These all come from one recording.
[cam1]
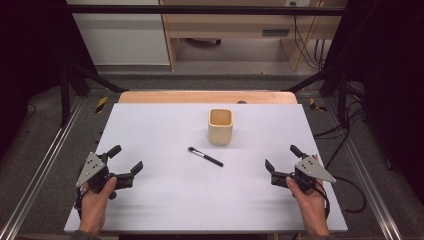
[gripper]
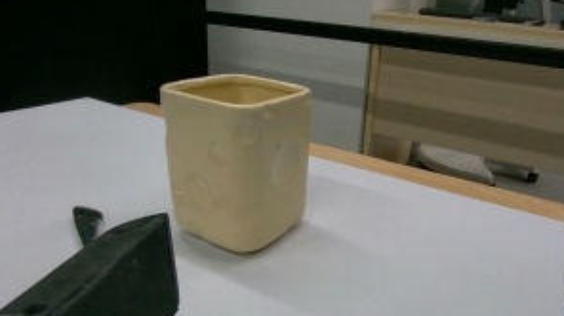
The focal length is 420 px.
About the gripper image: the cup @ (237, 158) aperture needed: 0.10 meters
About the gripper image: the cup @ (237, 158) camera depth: 0.25 meters
